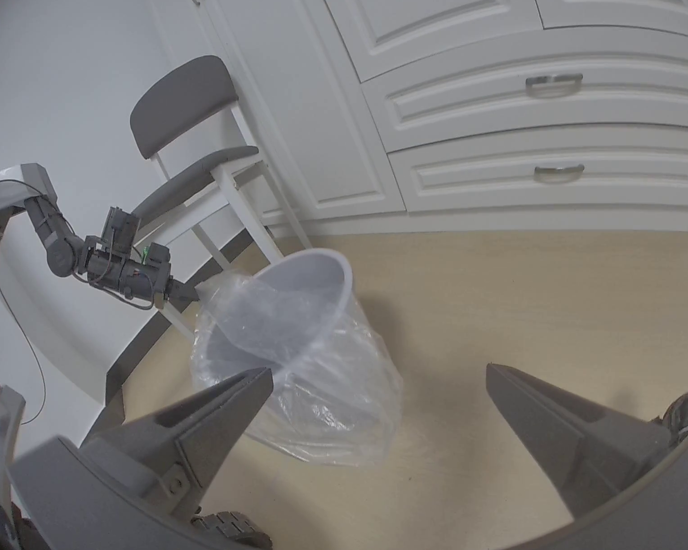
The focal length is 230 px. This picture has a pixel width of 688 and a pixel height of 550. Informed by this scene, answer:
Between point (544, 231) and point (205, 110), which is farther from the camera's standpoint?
point (205, 110)

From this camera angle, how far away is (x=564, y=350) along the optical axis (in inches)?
10.43

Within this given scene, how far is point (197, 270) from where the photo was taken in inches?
44.76

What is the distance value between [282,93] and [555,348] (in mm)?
876

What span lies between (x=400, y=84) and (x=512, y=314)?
522mm

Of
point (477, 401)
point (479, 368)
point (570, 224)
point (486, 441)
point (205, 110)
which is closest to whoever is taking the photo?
point (486, 441)

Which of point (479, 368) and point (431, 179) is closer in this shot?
point (479, 368)

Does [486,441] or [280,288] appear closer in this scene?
[486,441]

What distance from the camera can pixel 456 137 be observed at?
0.41 m

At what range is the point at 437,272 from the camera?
1.744ft

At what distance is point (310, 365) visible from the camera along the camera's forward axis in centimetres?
20.1

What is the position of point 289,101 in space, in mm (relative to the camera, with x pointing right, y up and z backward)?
(-171, 492, -564)

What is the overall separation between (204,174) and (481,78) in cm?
54.2

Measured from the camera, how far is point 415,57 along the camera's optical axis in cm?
33.5

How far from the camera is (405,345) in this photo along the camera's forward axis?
0.43 metres

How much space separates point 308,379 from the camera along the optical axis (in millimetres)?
200

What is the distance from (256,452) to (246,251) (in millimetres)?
1064

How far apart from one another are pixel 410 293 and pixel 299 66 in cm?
64.6

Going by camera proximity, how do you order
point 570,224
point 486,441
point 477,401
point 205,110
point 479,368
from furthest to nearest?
point 205,110 > point 570,224 > point 479,368 > point 477,401 > point 486,441

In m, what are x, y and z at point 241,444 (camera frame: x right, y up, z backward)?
(-0.219, -0.352, -0.414)

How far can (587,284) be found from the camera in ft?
1.00

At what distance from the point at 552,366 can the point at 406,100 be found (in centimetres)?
58.1

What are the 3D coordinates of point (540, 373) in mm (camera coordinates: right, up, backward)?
(292, -160, -268)
